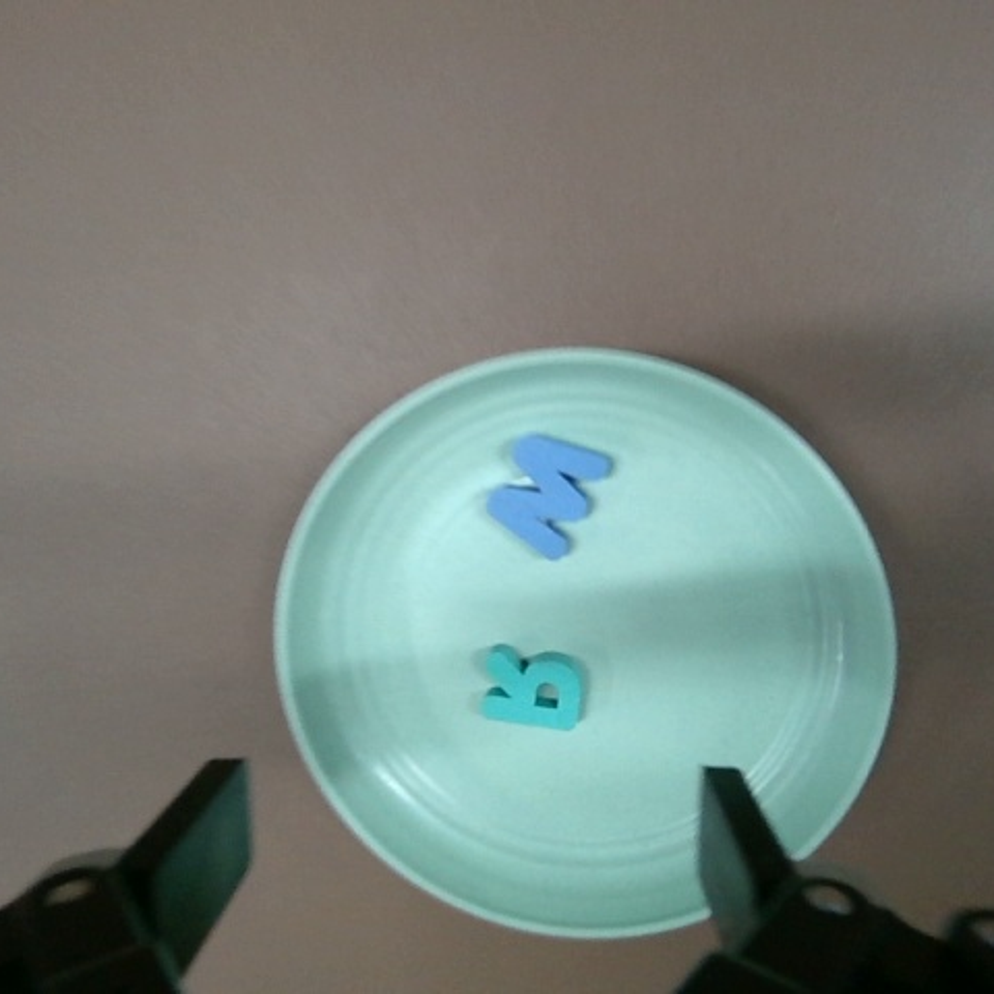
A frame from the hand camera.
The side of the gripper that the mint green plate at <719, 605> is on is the right.
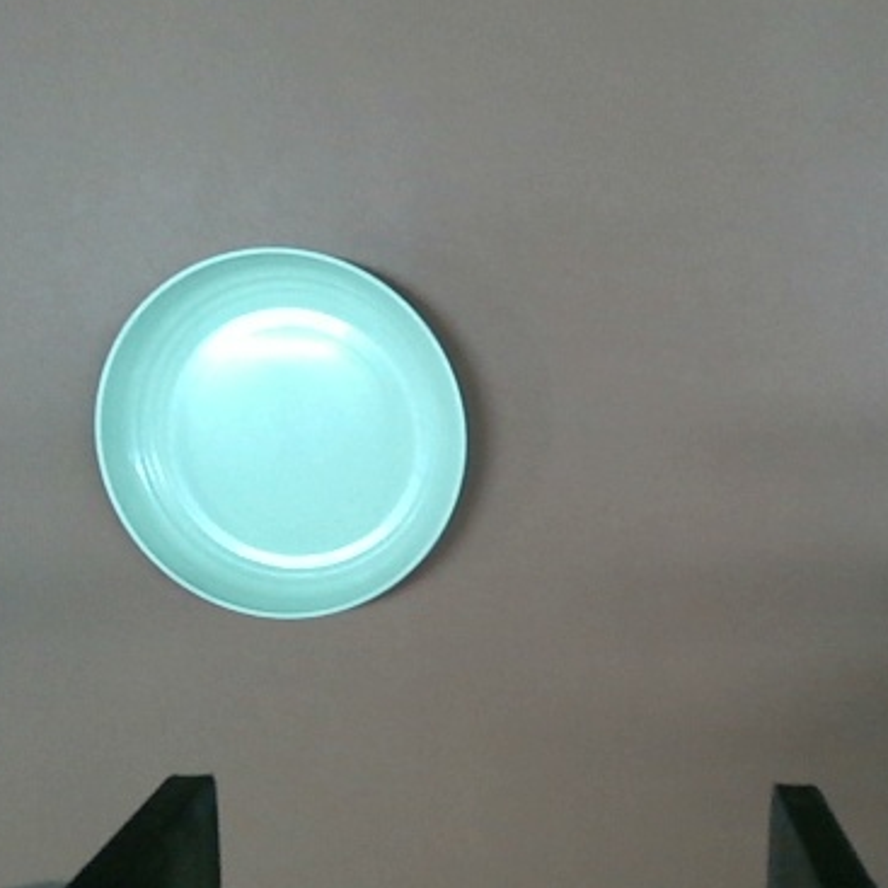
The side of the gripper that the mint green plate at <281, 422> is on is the left.
